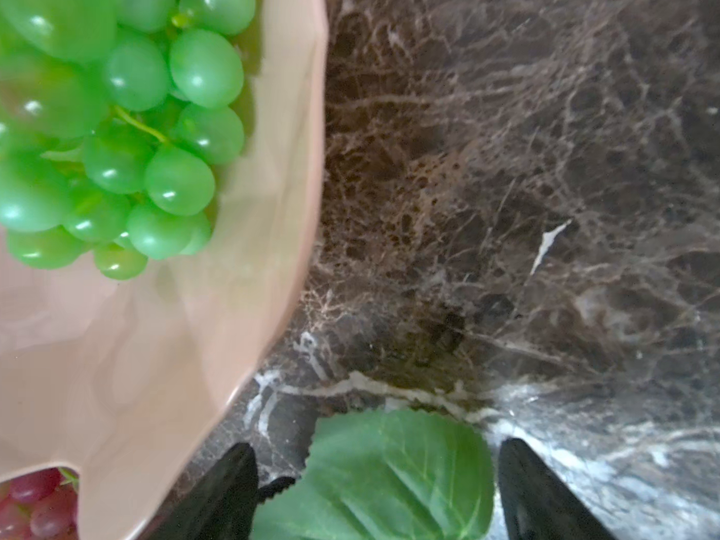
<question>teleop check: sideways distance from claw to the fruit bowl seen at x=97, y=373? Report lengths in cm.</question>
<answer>left: 11.7 cm</answer>
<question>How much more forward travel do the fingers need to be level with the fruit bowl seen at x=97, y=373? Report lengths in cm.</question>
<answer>5.0 cm</answer>
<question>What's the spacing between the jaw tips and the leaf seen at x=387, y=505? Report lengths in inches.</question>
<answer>0.6 in</answer>
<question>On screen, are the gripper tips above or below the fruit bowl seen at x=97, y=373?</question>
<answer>below</answer>
